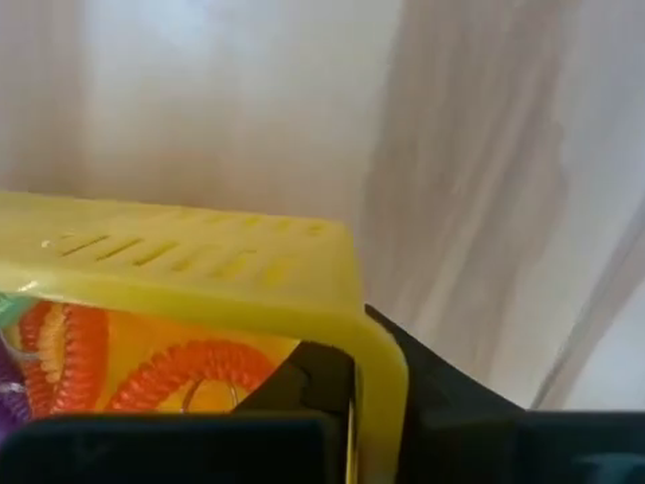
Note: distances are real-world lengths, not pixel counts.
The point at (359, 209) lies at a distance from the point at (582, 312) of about nine centimetres.
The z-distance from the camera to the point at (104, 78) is thirteen centimetres.
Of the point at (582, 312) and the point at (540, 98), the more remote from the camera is the point at (582, 312).
